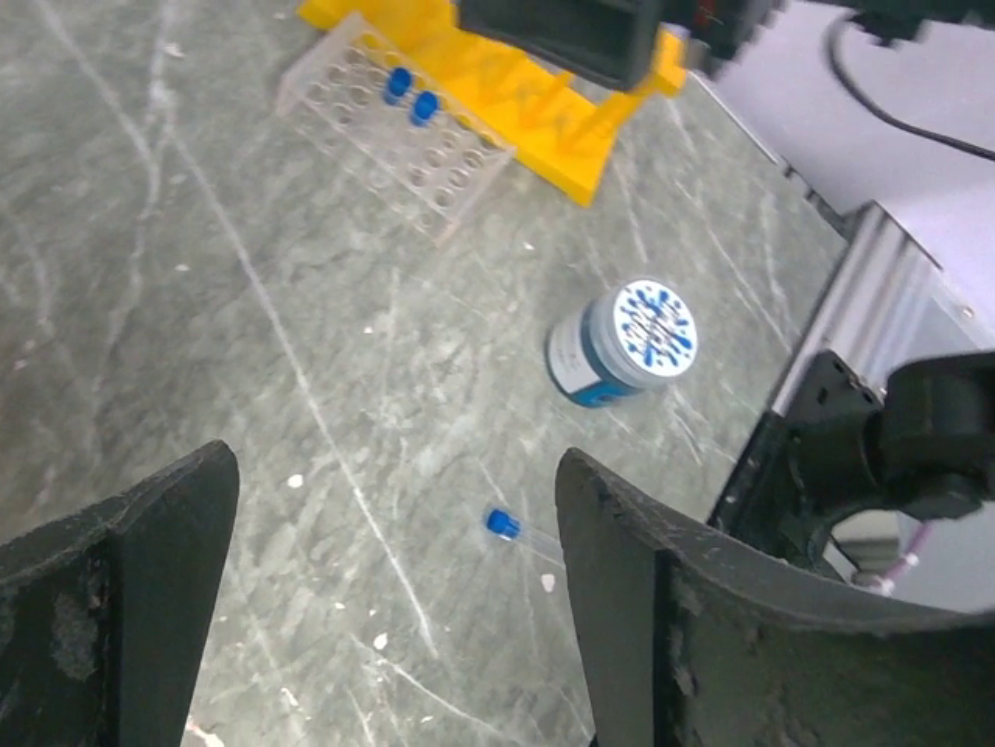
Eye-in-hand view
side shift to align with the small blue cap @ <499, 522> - 0.049 meters to the right
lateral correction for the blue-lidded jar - Right
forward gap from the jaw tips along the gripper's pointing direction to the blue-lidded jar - 0.169 meters
